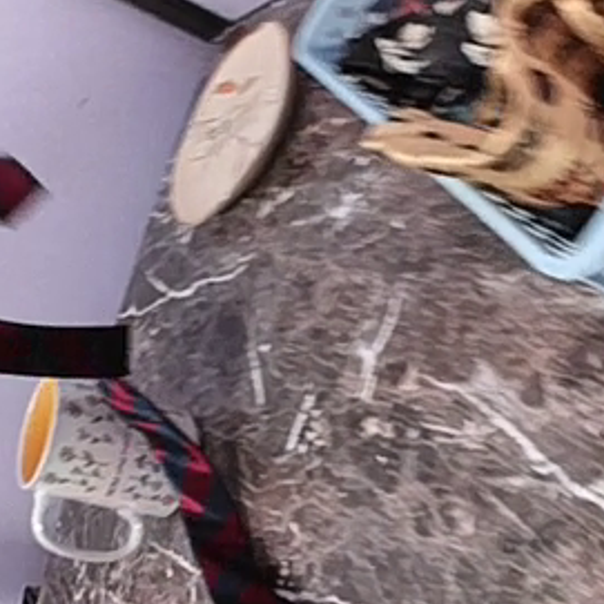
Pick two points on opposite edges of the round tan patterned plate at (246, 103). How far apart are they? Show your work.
Real size ≈ 19.4 cm
Edges: (182, 223), (286, 33)
Apparent size = √((286 − 182)² + (223 − 33)²) = 217 px
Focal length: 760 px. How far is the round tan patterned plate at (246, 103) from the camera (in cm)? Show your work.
Distance from the camera = focal length × real size ÷ apparent size = 760 × 19.4 ÷ 217 = 67.9 cm
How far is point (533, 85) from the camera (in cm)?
24.2
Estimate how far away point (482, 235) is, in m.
0.39
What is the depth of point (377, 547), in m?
0.38
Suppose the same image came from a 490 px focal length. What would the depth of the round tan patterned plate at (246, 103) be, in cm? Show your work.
Distance from the camera = focal length × real size ÷ apparent size = 490 × 19.4 ÷ 217 = 43.8 cm
